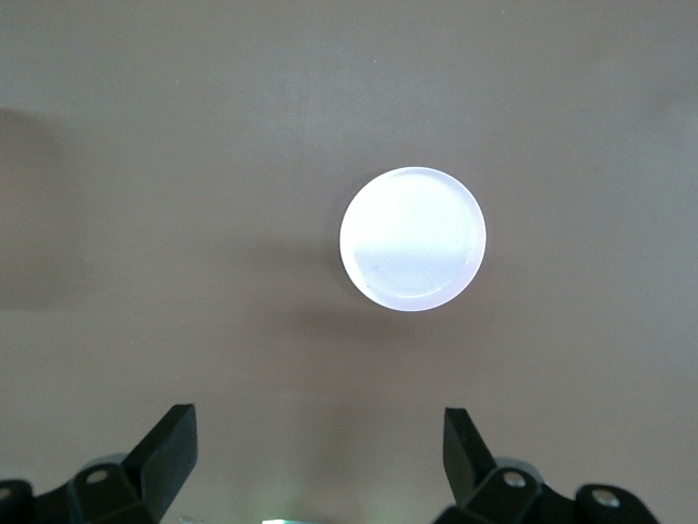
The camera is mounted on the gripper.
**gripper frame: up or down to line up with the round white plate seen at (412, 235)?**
up

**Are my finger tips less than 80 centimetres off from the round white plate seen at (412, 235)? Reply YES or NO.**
YES

